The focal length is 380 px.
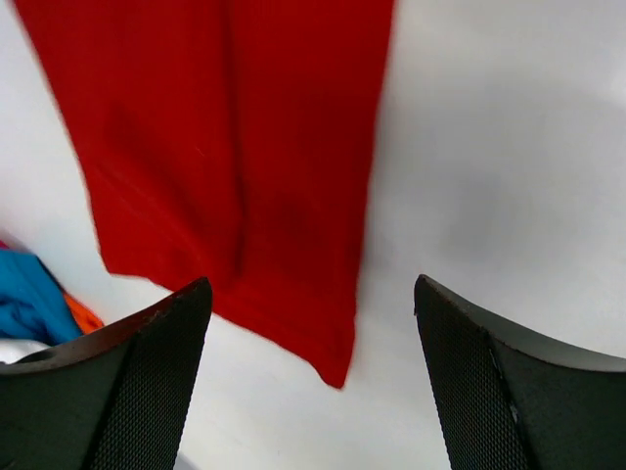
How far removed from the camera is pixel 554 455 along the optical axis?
6.7cm

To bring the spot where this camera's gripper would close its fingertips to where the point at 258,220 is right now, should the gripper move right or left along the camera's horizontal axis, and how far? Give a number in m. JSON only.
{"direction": "left", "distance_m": 0.028}

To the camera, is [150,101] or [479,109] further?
[150,101]

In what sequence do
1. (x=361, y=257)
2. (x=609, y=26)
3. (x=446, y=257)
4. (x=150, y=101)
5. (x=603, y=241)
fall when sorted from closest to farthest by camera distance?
(x=609, y=26)
(x=603, y=241)
(x=446, y=257)
(x=361, y=257)
(x=150, y=101)

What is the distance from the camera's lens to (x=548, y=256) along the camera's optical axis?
134 millimetres

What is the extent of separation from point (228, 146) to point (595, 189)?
5.82 inches

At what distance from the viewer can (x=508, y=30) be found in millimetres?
112

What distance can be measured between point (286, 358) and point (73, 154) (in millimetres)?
205

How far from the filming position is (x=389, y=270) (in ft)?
0.565

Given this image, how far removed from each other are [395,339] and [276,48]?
0.464 feet

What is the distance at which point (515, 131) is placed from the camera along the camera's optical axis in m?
0.123

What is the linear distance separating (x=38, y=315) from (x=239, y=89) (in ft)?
1.169

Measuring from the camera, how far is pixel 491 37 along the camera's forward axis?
115mm

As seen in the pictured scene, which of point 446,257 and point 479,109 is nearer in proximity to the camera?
point 479,109

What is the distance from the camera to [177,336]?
0.111 meters

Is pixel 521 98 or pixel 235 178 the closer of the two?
pixel 521 98

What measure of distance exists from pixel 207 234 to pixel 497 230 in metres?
0.149

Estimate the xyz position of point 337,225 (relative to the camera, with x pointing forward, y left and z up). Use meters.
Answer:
(0.172, -0.010, 0.006)

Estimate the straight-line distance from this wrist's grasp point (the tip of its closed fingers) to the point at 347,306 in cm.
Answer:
4.7

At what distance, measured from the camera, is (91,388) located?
70 millimetres

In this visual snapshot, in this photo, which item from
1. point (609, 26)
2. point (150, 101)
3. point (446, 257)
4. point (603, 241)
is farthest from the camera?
point (150, 101)

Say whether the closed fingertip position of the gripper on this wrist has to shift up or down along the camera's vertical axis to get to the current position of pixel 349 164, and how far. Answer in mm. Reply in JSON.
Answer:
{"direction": "up", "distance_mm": 47}

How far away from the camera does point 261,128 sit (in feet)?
0.556

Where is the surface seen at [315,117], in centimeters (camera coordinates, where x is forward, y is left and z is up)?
(15.4, 0.0, 4.8)

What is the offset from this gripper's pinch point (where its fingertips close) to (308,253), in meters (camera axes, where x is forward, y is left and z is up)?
(0.038, 0.002, 0.010)

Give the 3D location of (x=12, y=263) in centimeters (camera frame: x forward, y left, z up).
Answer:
(38.3, 30.8, -2.6)

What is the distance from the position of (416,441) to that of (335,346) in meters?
0.073
